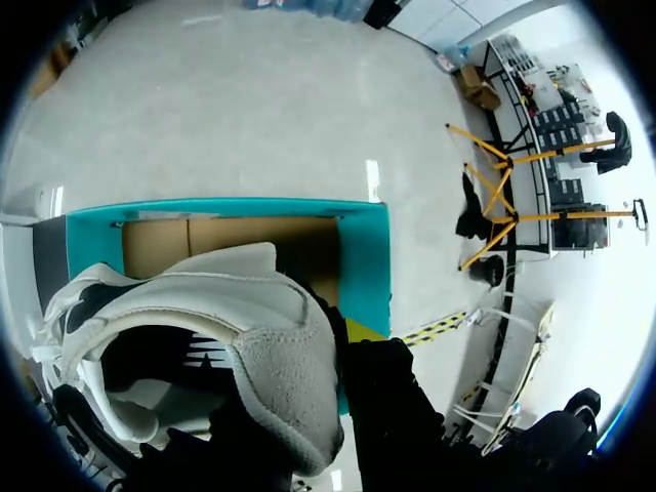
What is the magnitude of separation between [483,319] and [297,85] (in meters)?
2.712

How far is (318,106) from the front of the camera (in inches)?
46.60

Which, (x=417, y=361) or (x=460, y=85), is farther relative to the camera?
(x=460, y=85)

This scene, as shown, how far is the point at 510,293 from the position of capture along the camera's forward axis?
1852mm

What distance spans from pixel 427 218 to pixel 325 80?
123.3 cm

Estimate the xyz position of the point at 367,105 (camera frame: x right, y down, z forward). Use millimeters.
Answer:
(267, -969, 1306)

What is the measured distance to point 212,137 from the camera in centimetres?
97.5

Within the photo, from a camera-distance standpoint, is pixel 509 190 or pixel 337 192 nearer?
pixel 337 192

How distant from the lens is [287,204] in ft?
0.702

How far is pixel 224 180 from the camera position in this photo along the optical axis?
3.327 ft

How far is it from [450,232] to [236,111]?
174.6 centimetres

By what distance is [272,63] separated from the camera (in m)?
1.064

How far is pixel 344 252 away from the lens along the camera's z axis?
13.94 inches

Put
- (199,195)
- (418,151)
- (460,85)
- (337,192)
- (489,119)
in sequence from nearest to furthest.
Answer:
(199,195)
(337,192)
(418,151)
(460,85)
(489,119)

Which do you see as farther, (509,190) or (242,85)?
(509,190)

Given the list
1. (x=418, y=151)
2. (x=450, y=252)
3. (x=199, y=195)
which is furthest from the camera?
(x=450, y=252)

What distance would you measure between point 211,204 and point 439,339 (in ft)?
6.306

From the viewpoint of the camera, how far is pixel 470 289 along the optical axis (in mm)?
1684

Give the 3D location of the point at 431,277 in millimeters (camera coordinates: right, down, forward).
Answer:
(754, 264, 1481)

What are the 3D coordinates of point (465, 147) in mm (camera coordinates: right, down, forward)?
(1332, -927, 1675)

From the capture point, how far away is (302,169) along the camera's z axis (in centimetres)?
115.8

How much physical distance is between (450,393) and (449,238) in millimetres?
1759

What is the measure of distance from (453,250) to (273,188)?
1.438m
